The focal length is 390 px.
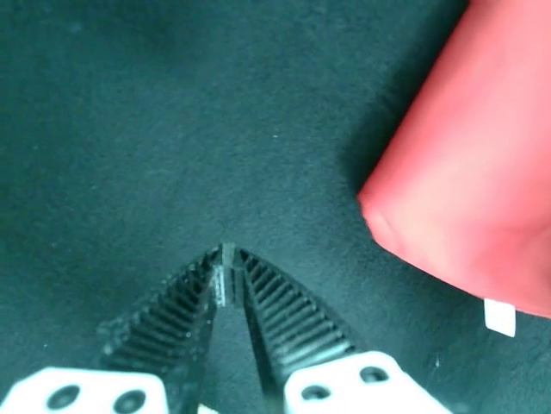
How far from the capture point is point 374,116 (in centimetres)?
19.3

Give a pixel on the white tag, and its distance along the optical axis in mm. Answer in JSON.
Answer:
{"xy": [500, 316], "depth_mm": 204}

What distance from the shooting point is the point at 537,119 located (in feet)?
0.594

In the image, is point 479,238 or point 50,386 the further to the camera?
point 479,238

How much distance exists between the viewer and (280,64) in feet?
0.620

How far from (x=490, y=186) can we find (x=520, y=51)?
0.062 metres

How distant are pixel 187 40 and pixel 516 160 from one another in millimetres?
166

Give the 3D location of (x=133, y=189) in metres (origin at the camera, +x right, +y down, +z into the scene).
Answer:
(-0.067, -0.006, 0.198)

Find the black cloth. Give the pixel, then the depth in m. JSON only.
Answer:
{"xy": [130, 130], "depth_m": 0.193}

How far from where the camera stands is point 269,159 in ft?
0.641

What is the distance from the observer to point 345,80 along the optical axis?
19.0cm

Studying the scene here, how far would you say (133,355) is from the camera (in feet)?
0.269

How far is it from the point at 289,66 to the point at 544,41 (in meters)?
0.115

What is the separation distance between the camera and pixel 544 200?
0.611 feet

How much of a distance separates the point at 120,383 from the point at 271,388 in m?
0.031

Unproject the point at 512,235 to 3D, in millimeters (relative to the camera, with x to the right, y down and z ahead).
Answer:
(118, 16, 188)

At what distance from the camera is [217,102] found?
0.628 feet

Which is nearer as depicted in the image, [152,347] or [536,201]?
[152,347]

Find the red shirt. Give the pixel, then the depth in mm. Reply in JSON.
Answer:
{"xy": [482, 172], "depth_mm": 186}
